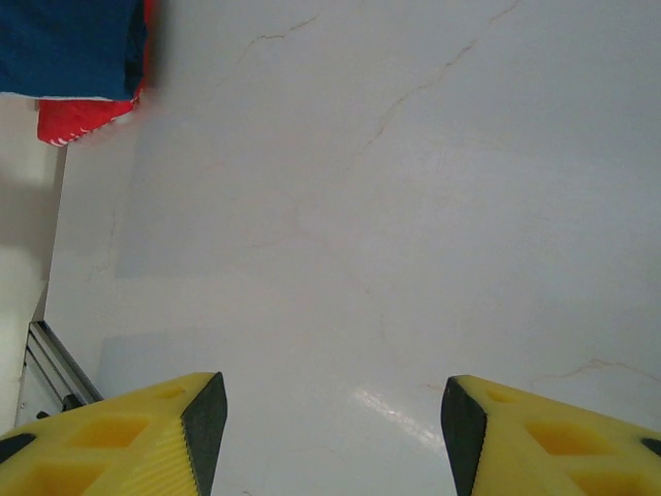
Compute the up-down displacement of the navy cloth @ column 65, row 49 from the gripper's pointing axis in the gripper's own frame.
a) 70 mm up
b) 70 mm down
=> a
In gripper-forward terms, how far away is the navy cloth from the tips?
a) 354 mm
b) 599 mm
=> a
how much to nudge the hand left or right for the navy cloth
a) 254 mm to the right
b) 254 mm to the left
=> b
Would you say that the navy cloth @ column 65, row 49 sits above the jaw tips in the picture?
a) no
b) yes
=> b
